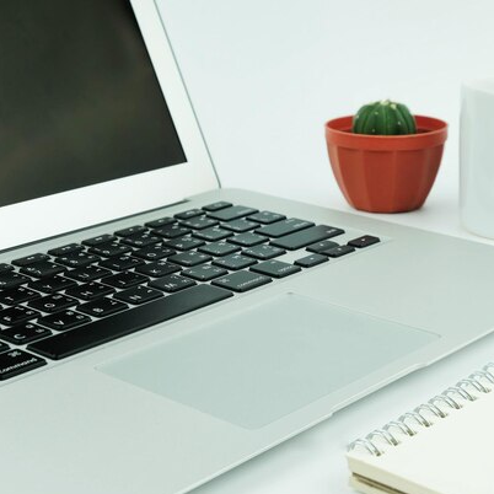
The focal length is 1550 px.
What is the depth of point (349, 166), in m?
0.85
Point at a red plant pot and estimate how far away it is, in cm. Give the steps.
Location: (386, 165)
Edge pixels: (332, 166), (440, 162)
Size in the image = √((440 - 332)² + (166 - 162)²) = 108 px
Actual size ≈ 5.9 cm
Distance = focal length × actual size / size in the image = 1550 × 5.9 / 108 = 84.7 cm
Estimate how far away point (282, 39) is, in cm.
107.9
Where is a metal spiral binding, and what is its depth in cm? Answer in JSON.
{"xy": [435, 408], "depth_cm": 56.8}
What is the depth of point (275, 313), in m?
0.66
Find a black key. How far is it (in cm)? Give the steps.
Location: (127, 321)
Edge pixels: (31, 350), (227, 291)
Size in the image = √((227 - 31)² + (350 - 291)²) = 205 px
Actual size ≈ 8.4 cm
Distance = focal length × actual size / size in the image = 1550 × 8.4 / 205 = 63.5 cm
